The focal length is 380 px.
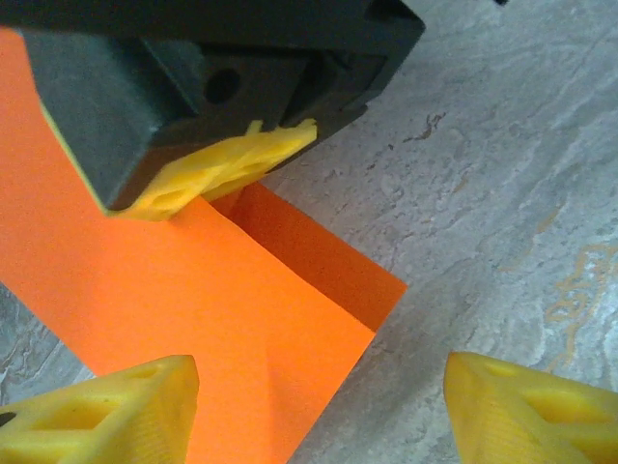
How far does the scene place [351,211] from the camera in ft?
0.433

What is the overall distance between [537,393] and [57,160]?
0.534ft

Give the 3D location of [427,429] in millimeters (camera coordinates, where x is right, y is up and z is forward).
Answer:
(36, -62, 119)

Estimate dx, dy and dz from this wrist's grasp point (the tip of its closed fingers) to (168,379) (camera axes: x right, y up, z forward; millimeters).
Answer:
(-31, 5, -15)

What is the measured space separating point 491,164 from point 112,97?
109mm

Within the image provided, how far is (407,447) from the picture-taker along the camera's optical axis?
0.120m

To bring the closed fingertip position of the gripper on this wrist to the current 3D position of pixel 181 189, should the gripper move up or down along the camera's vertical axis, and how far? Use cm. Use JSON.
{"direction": "up", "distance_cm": 4.4}

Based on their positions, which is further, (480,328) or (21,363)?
(21,363)

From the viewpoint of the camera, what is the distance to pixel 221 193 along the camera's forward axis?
0.114 metres

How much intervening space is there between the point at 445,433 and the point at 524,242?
65mm

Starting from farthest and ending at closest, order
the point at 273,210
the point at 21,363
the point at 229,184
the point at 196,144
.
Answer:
the point at 21,363
the point at 273,210
the point at 229,184
the point at 196,144

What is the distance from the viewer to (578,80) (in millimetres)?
117

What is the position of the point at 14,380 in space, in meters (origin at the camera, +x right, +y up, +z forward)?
(-0.130, -0.064, 0.164)

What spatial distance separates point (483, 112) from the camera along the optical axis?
0.123 meters

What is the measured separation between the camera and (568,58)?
0.118 m

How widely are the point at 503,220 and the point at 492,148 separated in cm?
2.4

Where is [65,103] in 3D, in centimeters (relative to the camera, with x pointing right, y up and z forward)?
(-4.9, 2.6, 7.4)

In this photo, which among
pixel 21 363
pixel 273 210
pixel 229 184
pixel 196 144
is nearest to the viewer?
pixel 196 144

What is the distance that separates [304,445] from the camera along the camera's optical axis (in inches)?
5.06

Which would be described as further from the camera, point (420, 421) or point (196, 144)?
point (420, 421)

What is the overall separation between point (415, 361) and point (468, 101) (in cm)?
8.7

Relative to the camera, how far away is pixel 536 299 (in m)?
0.115

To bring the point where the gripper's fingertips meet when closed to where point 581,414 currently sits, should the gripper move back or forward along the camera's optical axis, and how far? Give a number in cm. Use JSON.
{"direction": "back", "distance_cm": 2.6}

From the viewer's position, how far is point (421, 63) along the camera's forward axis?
13.0cm

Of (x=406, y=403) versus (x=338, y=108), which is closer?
(x=338, y=108)

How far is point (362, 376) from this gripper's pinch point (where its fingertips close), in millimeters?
38
